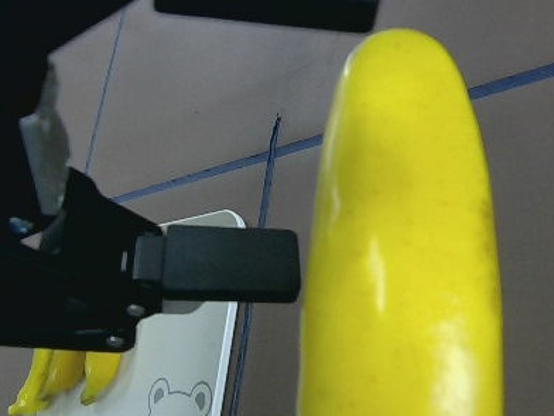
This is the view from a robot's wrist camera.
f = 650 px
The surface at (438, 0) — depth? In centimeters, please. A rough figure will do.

50 cm

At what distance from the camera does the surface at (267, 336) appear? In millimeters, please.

532 mm

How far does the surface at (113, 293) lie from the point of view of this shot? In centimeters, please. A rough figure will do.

20 cm

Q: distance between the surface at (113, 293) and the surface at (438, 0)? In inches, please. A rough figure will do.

16 in

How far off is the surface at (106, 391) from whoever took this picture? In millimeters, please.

693 mm

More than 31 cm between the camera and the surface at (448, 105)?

no

